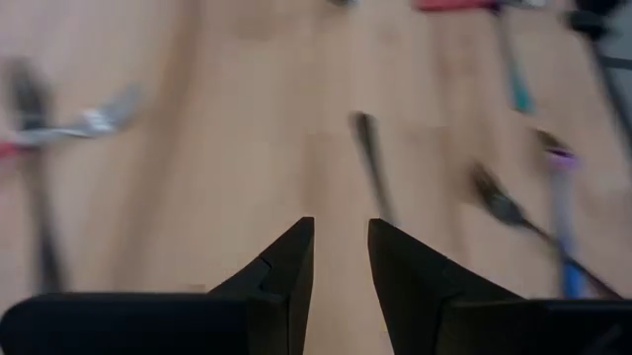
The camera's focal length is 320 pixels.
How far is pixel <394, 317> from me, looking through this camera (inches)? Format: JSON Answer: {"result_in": 3.3}
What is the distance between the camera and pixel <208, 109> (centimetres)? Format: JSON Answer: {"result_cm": 29.2}
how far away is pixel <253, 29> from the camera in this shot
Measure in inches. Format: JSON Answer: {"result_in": 13.2}
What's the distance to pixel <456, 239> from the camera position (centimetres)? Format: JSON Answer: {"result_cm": 27.3}
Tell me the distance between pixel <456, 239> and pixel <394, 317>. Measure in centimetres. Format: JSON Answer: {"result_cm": 21.5}
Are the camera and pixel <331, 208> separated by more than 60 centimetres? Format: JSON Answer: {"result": false}
